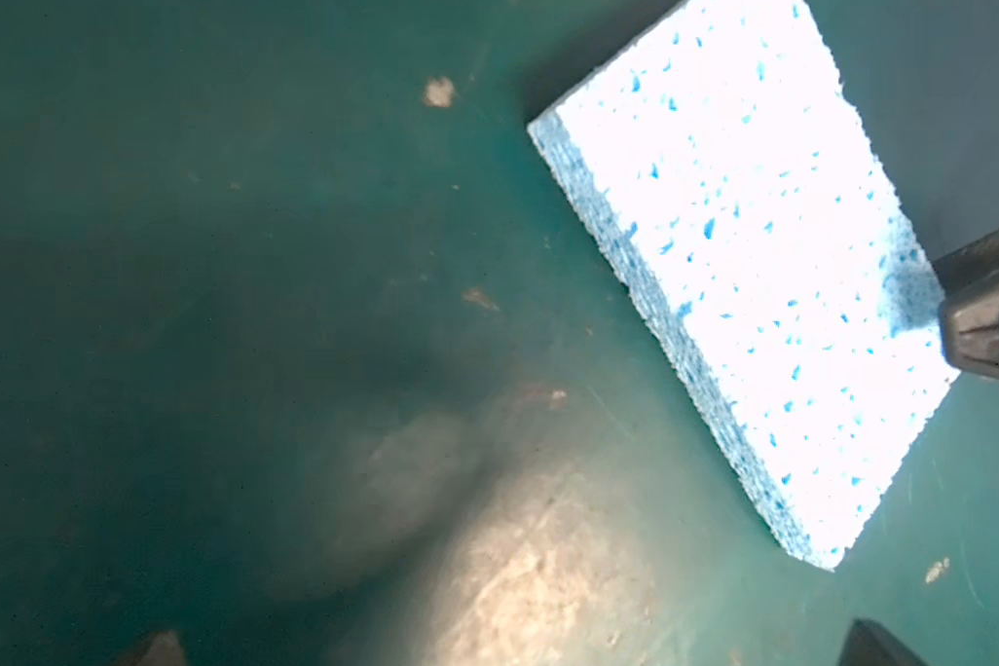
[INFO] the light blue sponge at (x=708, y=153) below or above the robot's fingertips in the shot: above
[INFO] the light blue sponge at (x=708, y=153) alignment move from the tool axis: right: 4.4 centimeters, up: 4.4 centimeters
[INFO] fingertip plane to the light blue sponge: 7.4 centimeters
